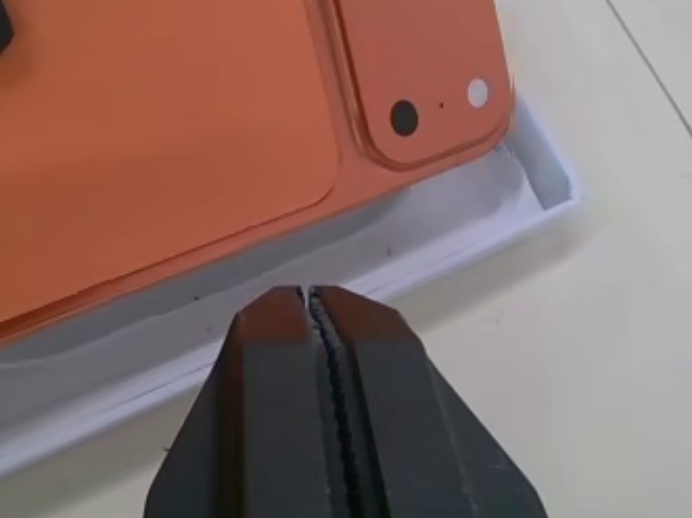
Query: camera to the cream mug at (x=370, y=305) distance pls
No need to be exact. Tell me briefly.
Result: I can't spot any cream mug.
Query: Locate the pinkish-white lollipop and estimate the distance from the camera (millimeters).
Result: I don't see a pinkish-white lollipop.
Query: Find the white box and give the pixel.
Result: (x=180, y=366)
